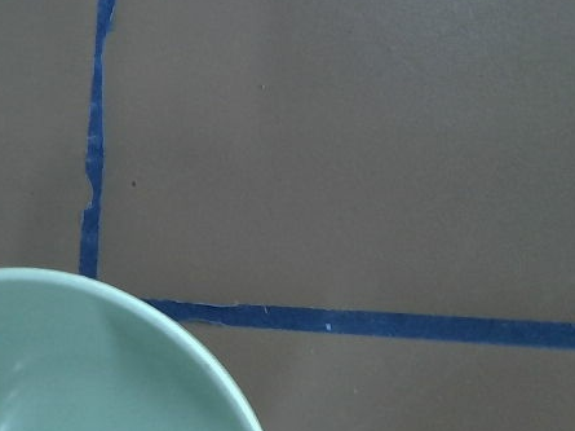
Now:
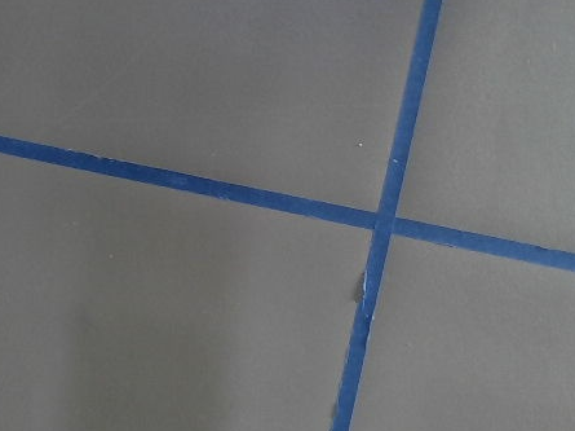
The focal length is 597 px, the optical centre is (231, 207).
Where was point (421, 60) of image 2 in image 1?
out of view
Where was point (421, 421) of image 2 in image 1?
out of view
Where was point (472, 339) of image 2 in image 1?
out of view
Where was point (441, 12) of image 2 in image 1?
out of view
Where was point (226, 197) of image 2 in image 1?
out of view
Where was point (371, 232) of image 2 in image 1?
out of view
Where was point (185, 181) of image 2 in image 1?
out of view
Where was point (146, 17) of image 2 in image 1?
out of view
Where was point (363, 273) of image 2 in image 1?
out of view
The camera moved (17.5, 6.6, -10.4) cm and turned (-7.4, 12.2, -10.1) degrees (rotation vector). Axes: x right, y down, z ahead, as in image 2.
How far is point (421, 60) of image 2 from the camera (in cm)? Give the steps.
Match in image 1: out of view, so can't triangulate
Depth ≈ 34.1 cm
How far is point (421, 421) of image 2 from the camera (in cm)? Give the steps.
Match in image 1: out of view, so can't triangulate
Depth ≈ 34.1 cm
